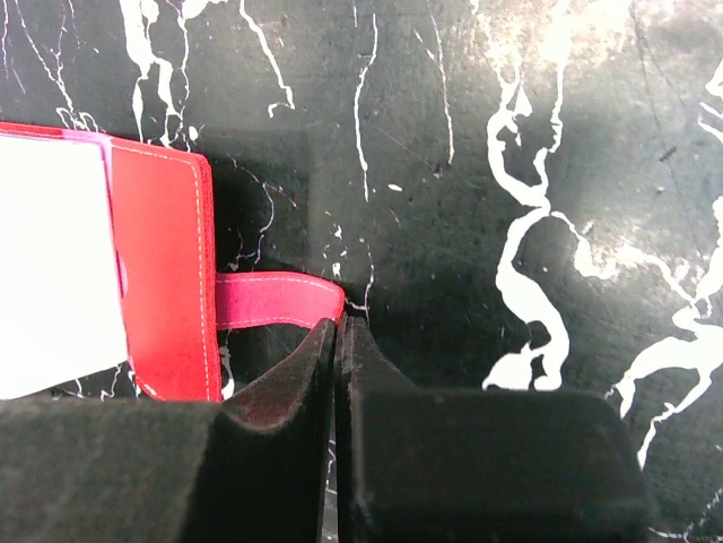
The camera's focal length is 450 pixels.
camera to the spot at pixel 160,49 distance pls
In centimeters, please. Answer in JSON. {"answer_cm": 15.7}
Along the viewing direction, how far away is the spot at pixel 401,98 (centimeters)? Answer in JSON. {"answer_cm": 13.2}
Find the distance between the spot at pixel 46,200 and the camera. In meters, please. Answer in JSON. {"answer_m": 0.161}
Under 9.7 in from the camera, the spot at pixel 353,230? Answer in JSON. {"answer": true}
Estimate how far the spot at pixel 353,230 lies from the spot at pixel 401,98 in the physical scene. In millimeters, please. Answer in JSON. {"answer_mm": 44}
